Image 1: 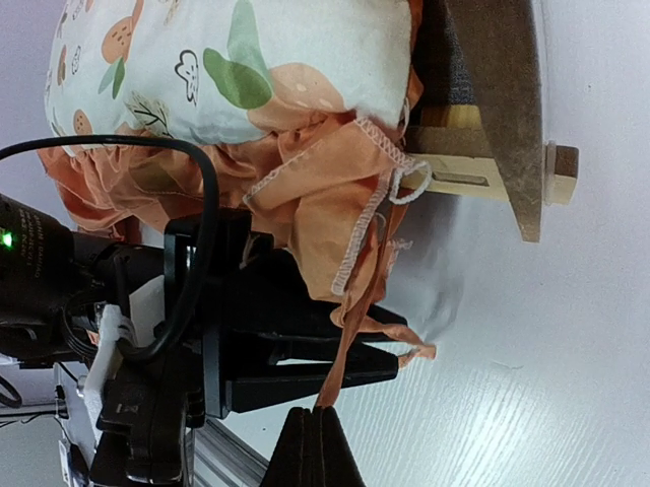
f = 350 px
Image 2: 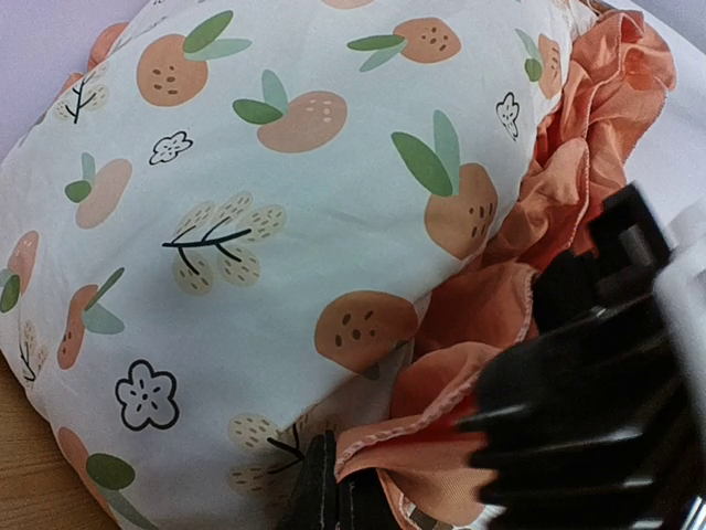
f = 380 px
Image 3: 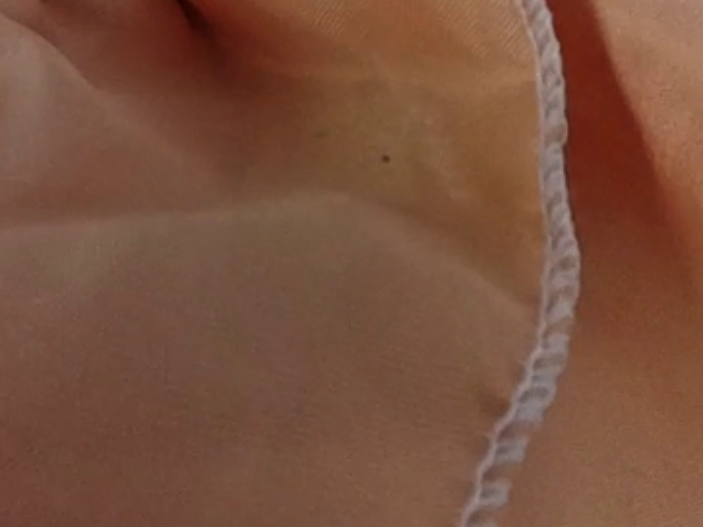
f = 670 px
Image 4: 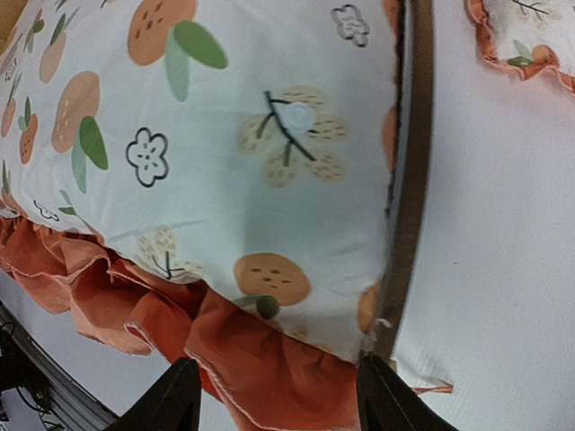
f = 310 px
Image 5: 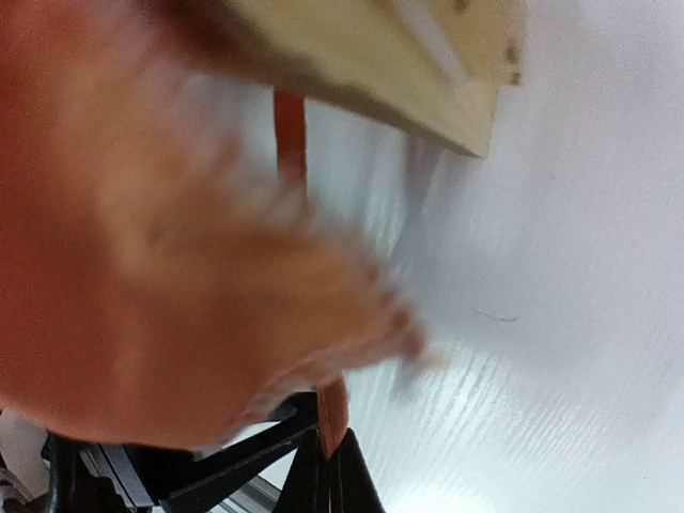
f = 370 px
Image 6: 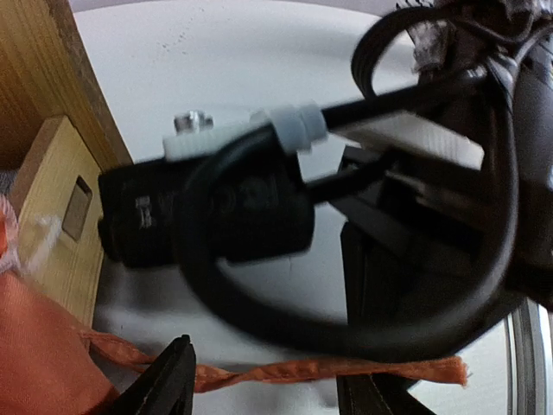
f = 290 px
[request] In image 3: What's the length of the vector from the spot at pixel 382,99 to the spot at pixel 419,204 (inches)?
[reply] 0.5 inches
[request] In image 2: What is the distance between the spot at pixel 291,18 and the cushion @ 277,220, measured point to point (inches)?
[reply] 4.1 inches
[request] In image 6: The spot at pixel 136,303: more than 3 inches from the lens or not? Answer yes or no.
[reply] yes
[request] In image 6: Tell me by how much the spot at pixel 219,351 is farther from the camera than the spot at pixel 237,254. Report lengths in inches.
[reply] 2.8 inches
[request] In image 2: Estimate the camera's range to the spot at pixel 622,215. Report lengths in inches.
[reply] 3.8 inches
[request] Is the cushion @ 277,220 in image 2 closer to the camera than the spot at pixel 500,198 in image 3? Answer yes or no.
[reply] no
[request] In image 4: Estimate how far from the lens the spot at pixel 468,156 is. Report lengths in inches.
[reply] 8.6 inches
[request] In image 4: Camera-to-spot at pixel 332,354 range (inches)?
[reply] 5.7 inches
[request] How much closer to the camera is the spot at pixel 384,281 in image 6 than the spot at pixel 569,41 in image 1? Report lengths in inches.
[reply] 2.7 inches
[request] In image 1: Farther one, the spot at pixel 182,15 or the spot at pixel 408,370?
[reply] the spot at pixel 408,370
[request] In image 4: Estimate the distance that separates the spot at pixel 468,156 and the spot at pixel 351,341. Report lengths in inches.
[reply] 7.1 inches
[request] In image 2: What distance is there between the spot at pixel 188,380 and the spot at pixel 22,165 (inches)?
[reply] 7.0 inches
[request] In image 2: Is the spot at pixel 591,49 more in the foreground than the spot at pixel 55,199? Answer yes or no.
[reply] no
